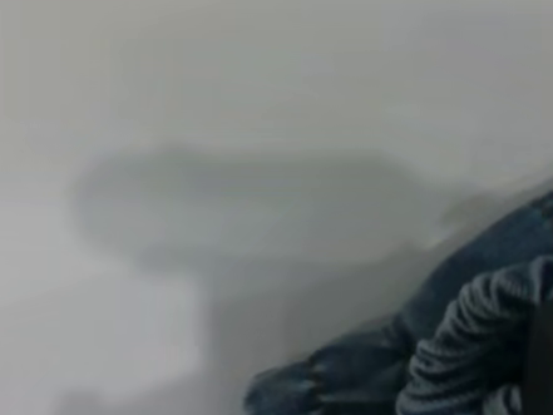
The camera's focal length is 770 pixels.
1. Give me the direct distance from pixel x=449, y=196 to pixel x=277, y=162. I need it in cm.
4.9
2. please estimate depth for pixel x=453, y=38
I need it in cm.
22.0
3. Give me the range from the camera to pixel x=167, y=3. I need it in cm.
21.2
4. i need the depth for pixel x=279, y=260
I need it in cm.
20.6
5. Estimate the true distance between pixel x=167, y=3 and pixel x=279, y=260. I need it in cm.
7.7
